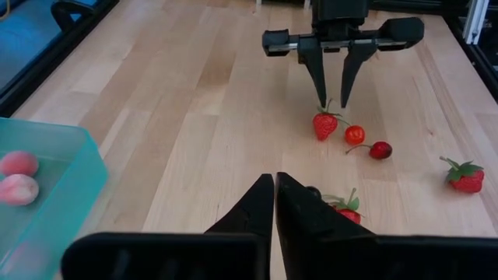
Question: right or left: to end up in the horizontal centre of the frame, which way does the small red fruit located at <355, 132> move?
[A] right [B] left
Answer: B

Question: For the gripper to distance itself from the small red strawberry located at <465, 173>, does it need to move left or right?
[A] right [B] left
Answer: B

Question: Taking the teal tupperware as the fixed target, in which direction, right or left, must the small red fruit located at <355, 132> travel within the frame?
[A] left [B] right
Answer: A

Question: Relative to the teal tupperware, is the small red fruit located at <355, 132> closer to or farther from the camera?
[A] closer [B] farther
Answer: B

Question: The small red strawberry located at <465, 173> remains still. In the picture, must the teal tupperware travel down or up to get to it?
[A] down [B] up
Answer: B

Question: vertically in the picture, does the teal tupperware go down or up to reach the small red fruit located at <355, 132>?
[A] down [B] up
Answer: B

